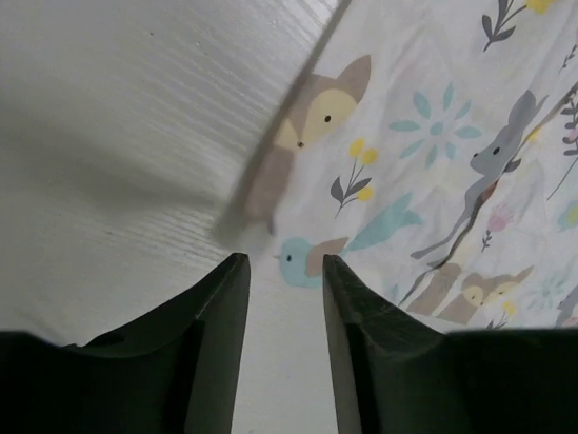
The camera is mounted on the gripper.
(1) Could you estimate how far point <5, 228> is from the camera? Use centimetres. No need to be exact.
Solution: The estimated depth of point <5, 228> from the camera is 14cm.
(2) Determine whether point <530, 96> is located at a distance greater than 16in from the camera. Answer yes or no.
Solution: No
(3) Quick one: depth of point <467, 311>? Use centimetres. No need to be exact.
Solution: Point <467, 311> is at a depth of 27cm.
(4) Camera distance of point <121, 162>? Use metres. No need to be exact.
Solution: The range from the camera to point <121, 162> is 0.14m.
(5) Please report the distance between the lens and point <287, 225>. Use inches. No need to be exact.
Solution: Seen from the camera, point <287, 225> lies at a depth of 7in.
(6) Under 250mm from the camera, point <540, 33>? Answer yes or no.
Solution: Yes
